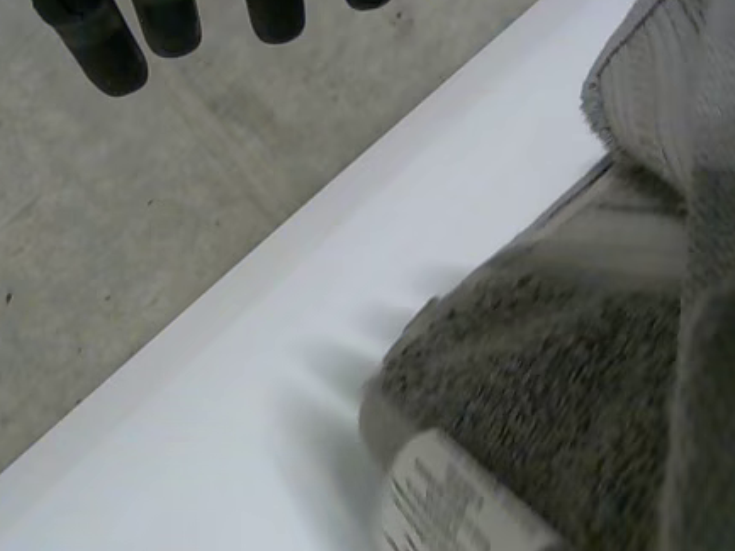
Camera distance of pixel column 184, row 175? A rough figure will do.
about 56 cm

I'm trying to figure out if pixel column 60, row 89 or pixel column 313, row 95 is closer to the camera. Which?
pixel column 60, row 89

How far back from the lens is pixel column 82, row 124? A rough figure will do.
about 53 cm

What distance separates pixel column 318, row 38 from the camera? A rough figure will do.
about 60 cm

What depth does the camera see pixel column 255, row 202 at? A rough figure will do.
about 59 cm

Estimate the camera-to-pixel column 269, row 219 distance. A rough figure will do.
about 60 cm

